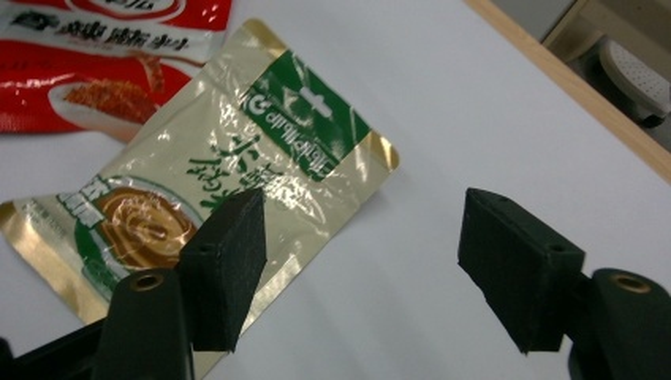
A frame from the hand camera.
Query: Is point (562, 274) set back farther from the camera than point (415, 250)? Return a boolean.
Result: false
Query: Which is the more faraway one, point (231, 301) or point (447, 224)?
Result: point (447, 224)
Query: Point (562, 274) is how far from point (415, 250), in cm?
Result: 14.8 centimeters
Query: Say the depth of point (393, 205). Measure in cm.
Result: 22.9 centimeters
Query: How far is point (447, 224) to point (231, 301), in cm?
Result: 18.4 centimeters
